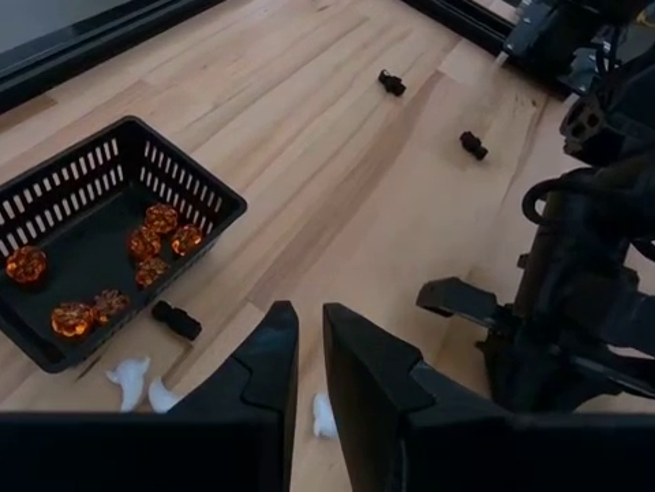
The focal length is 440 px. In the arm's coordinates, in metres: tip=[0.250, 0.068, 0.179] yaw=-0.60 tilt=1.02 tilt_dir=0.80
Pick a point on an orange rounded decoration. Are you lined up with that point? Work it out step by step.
Orange rounded decoration: at (74, 313)
Going straight down, the gripper lands at: (214, 473)
Gap right in the image ≈ -0.097 m
Gap up in the image ≈ 0.083 m
Image right, in the arm's axes = (cos(yaw), sin(yaw)) = (cos(-0.60), sin(-0.60)) = (0.825, -0.565)
Image up, in the arm's axes = (-sin(yaw), cos(yaw)) = (0.565, 0.825)
Move = gap right × image right + gap up × image up = -0.097 × (0.825, -0.565) + 0.083 × (0.565, 0.825) = (-0.033, 0.123) m
New position = tip + move = (0.250, 0.068) + (-0.033, 0.123) = (0.217, 0.191) m
Length of the move = √((-0.033)² + 0.123²) = 0.127 m
Lined up (within 0.02 m)? 0.127 ≥ 0.02, so no
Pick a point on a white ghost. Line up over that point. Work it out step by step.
White ghost: at (128, 375)
Going straight down, the gripper lands at: (214, 473)
Gap right in the image ≈ -0.057 m
Gap up in the image ≈ 0.050 m
Image right, in the arm's axes = (cos(yaw), sin(yaw)) = (cos(-0.60), sin(-0.60)) = (0.825, -0.565)
Image up, in the arm's axes = (-sin(yaw), cos(yaw)) = (0.565, 0.825)
Move = gap right × image right + gap up × image up = -0.057 × (0.825, -0.565) + 0.050 × (0.565, 0.825) = (-0.019, 0.073) m
New position = tip + move = (0.250, 0.068) + (-0.019, 0.073) = (0.231, 0.141) m
Length of the move = √((-0.019)² + 0.073²) = 0.075 m
Lined up to begin with (within 0.02 m)? 0.075 ≥ 0.02, so no
